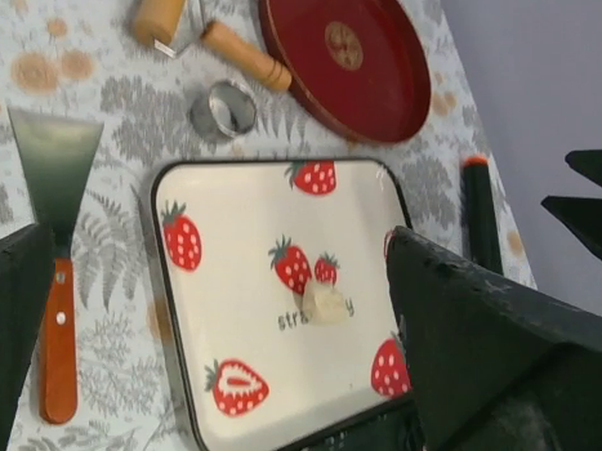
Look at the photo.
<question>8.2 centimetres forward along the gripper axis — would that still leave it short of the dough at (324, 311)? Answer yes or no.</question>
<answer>yes</answer>
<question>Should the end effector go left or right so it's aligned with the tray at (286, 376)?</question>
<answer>right</answer>
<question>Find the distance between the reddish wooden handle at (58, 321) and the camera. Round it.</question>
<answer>around 40 centimetres</answer>
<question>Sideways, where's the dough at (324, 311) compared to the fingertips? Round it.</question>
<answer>10 centimetres to the right</answer>
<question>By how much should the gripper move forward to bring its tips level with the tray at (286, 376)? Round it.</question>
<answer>around 10 centimetres</answer>
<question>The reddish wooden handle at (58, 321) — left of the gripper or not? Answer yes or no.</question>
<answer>yes</answer>
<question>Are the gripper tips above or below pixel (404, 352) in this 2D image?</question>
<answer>above</answer>
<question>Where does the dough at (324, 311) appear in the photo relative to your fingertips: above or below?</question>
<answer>below</answer>
